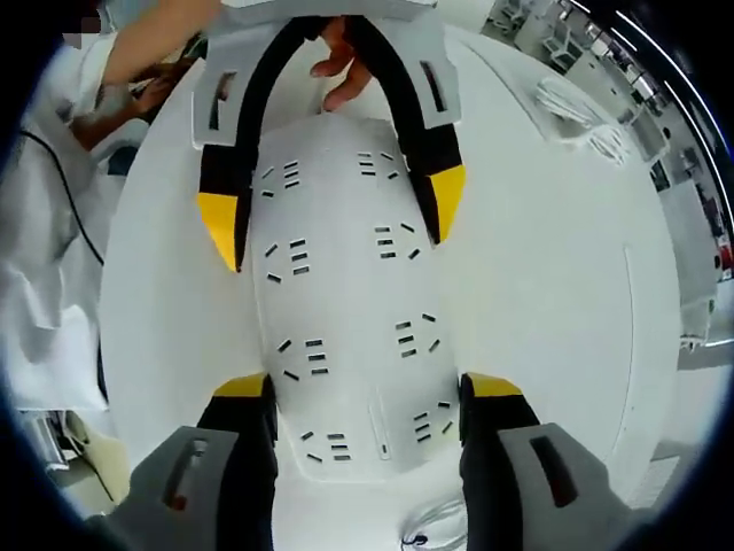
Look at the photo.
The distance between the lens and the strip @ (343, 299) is 10.4 centimeters.
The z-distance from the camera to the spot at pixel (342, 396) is 9.6 centimeters.
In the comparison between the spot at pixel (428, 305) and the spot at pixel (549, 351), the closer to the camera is the spot at pixel (428, 305).
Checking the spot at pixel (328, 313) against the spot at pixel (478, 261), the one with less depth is the spot at pixel (328, 313).
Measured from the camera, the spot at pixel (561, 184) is 17.6 centimeters away.
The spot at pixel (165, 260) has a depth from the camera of 12.4 centimeters.
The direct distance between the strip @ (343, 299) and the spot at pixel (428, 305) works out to 4.0 centimeters.
